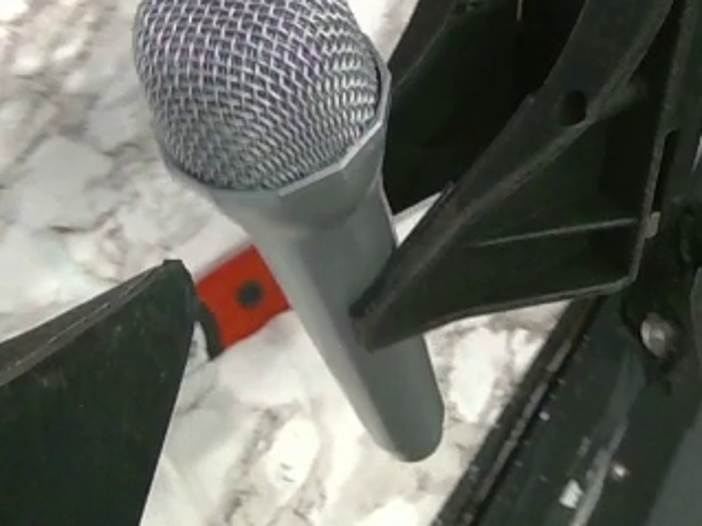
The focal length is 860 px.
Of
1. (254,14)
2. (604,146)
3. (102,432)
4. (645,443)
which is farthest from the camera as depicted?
(645,443)

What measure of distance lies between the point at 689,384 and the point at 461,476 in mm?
221

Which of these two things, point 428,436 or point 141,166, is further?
point 141,166

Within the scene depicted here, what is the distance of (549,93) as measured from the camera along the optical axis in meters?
0.203

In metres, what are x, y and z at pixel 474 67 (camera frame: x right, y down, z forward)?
(0.036, -0.057, 0.248)

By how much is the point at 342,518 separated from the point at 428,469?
0.058 m

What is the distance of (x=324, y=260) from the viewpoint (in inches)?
8.19

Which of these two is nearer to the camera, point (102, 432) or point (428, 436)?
point (102, 432)

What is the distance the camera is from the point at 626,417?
0.569 meters

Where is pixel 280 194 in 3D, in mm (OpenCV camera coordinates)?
(-14, -14, 175)

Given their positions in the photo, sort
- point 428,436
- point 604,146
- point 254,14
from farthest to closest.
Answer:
1. point 428,436
2. point 604,146
3. point 254,14

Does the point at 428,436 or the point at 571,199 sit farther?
the point at 428,436

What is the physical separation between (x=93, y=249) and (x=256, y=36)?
9.81 inches

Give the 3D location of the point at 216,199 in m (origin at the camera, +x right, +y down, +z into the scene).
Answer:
(-0.027, -0.013, 0.180)

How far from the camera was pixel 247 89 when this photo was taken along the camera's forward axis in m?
0.159

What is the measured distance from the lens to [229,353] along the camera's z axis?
1.373 ft

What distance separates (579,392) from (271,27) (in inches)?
17.31

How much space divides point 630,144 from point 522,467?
0.341 meters

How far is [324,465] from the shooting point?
0.442 metres

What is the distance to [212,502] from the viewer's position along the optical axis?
0.409 m

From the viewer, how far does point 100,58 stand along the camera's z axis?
1.284 feet

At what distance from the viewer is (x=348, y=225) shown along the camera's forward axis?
0.201 meters

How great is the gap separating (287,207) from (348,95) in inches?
1.08
